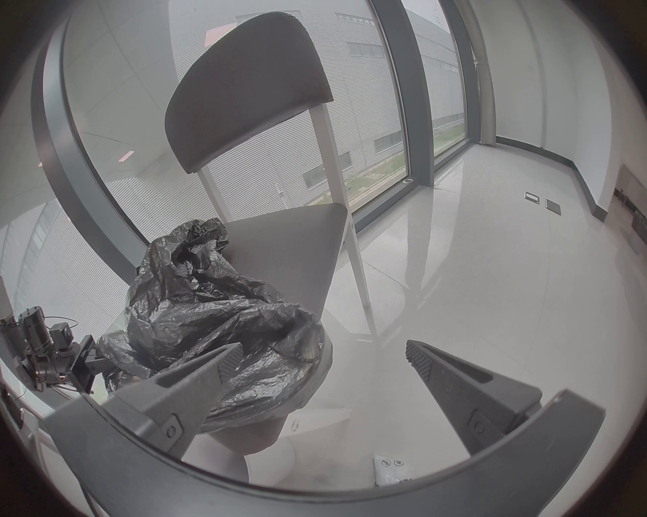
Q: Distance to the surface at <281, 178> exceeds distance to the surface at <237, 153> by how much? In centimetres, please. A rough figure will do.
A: About 14 cm
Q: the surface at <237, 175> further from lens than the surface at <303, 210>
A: Yes
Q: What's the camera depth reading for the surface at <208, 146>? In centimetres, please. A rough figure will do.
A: About 28 cm
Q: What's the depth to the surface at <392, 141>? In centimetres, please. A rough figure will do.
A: About 89 cm
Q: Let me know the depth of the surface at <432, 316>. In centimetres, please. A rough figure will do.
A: About 51 cm
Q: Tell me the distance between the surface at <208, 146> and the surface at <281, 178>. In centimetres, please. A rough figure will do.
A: About 39 cm
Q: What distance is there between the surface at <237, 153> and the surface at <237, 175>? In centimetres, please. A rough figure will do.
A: About 8 cm
